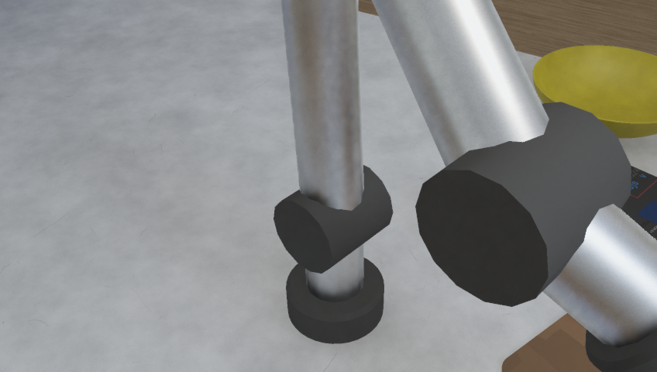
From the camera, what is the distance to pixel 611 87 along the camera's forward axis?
2.896 feet

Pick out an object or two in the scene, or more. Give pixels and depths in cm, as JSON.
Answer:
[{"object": "bowl", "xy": [603, 85], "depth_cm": 88.6}]

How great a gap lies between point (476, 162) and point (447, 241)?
0.134 ft

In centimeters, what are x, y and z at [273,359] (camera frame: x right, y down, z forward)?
(-4.5, 14.1, 56.4)

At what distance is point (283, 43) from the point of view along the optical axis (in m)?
1.03

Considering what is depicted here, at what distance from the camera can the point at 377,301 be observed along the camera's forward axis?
56.9cm

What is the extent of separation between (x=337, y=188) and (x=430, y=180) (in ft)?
0.71

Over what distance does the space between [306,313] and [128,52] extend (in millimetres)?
608

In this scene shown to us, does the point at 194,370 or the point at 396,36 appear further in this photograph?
the point at 194,370

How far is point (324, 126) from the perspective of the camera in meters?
0.47

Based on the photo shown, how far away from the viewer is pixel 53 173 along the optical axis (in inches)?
30.58

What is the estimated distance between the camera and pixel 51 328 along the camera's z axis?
23.46 inches

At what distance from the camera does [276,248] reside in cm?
67.0

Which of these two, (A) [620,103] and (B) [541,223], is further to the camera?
(A) [620,103]

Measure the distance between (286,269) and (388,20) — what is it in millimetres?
375

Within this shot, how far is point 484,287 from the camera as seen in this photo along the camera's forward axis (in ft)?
0.95

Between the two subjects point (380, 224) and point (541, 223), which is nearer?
point (541, 223)

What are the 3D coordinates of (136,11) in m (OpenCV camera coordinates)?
(-0.314, -0.286, 1.131)
